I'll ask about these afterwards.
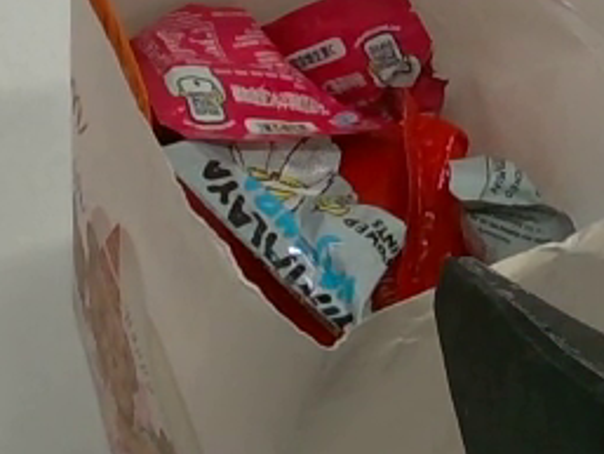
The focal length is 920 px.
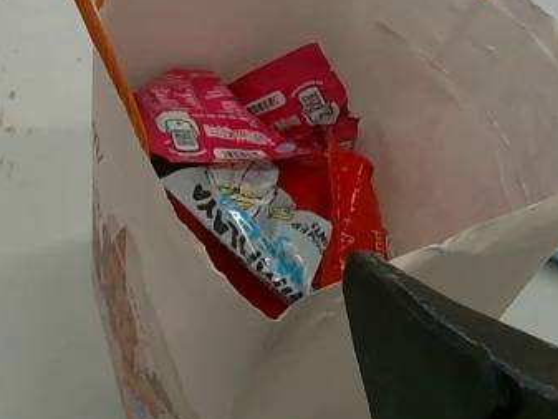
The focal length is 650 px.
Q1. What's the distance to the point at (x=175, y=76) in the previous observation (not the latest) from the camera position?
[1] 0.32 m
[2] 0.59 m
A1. [1]

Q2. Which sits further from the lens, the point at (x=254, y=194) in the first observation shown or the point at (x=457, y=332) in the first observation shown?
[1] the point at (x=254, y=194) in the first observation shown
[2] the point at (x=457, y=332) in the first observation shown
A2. [1]

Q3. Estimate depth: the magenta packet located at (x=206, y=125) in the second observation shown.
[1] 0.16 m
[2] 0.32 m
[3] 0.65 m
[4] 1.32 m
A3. [2]

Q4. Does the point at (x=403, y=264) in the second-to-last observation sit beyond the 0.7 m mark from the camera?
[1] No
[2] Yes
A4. [1]

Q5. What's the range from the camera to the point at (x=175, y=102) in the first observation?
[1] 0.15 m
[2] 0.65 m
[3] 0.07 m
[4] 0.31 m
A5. [4]

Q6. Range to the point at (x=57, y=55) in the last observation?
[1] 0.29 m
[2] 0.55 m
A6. [2]

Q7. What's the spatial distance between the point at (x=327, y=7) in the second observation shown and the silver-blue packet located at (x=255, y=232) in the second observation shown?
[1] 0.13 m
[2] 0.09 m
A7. [1]

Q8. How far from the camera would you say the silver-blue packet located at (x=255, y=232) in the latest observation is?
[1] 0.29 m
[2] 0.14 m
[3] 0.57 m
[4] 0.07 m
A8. [1]

